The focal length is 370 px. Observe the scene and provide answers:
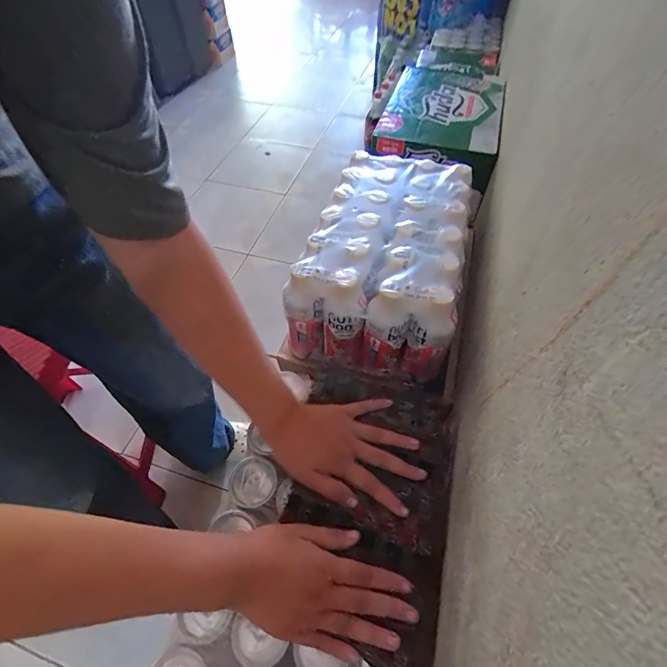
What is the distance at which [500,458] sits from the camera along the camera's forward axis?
0.281m

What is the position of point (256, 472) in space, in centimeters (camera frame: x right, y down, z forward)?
(-8.8, 15.9, 42.1)

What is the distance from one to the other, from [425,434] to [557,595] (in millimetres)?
266

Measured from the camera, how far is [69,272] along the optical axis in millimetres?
419

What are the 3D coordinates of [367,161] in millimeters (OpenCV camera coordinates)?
(57, -287, 614)

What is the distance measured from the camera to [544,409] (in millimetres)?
225

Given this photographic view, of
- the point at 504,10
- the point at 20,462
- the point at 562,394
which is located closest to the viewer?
the point at 562,394

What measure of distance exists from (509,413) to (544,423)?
0.222 ft

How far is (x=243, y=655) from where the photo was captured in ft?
1.083

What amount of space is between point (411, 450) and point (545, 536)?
0.764 ft

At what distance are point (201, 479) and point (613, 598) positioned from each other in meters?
0.952

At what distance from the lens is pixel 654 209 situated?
0.544 ft

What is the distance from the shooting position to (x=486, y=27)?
1.353 m

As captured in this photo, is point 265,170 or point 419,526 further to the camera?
point 265,170

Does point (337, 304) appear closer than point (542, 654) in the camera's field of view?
No

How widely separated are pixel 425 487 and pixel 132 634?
766 millimetres

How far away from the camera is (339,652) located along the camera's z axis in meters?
0.323

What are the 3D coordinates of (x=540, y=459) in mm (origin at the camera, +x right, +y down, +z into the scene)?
(121, 74, 216)

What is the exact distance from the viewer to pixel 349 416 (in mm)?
436

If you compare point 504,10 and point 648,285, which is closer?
point 648,285

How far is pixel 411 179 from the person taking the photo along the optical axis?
1.925ft

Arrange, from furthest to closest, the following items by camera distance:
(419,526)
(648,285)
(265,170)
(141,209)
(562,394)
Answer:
(265,170) → (419,526) → (141,209) → (562,394) → (648,285)

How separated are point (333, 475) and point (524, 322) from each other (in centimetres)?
24.2
